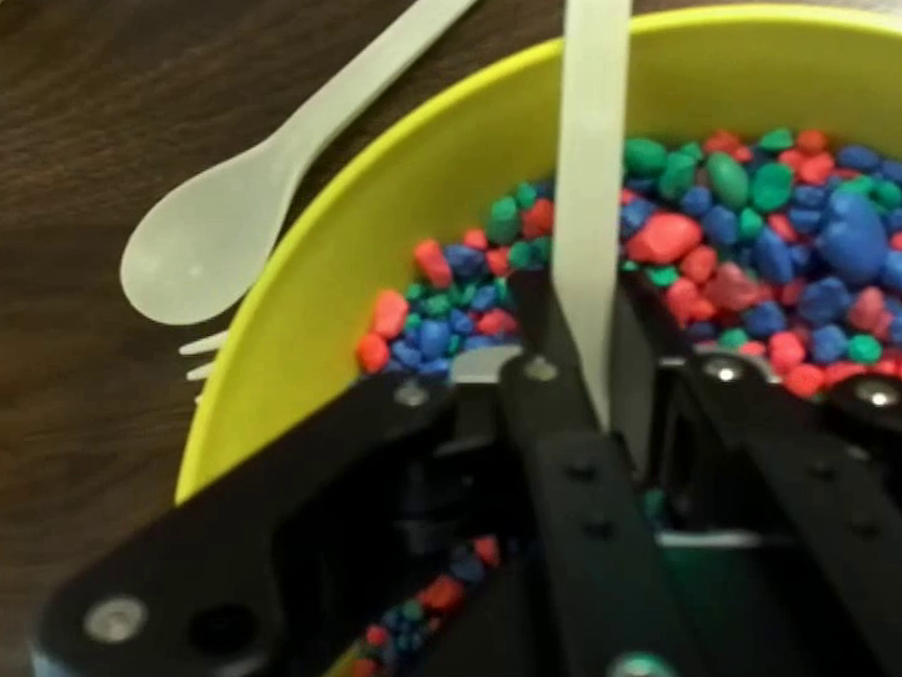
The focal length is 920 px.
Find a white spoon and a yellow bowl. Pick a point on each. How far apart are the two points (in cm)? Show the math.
White spoon: at (591, 131), depth ~ 15.9 cm
Yellow bowl: at (791, 69), depth ~ 17.3 cm
Difference in the image plane ~ 4.2 cm
Depth difference = 17.3 - 15.9 = 1.4 cm
Distance = sqrt(difference in the image plane**2 + depth difference**2) = sqrt(4.2**2 + 1.4**2) = 4.4 cm
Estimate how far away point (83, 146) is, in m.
0.267
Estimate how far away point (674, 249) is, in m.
0.183
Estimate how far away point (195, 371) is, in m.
0.237
